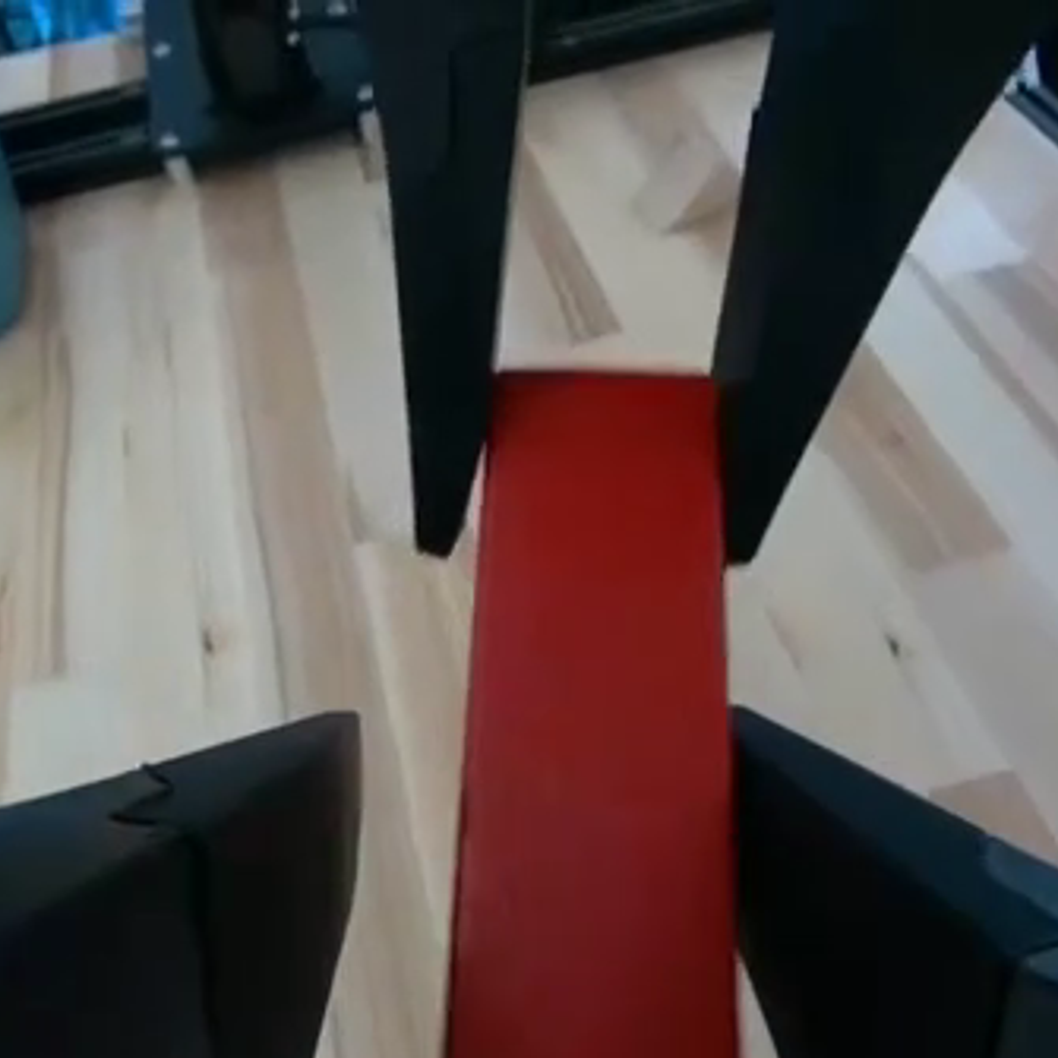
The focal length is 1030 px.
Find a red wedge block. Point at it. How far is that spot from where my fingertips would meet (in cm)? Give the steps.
Where the fingertips would meet: at (527, 758), depth ≈ 11.0 cm
Red wedge block: at (595, 1027), depth ≈ 8.4 cm
Ahead = object depth - fingertip depth = 8.4 - 11.0 = -2.6 cm
Right of the fingertips ≈ 0.3 cm
Down from the fingertips ≈ 1.8 cm
Distance = √(ahead² + right² + down²) = √((-2.6)² + 0.3² + 1.8²) = 3.2 cm
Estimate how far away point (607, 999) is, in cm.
8.4
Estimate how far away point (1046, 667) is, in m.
0.320
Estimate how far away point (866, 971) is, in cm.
7.3
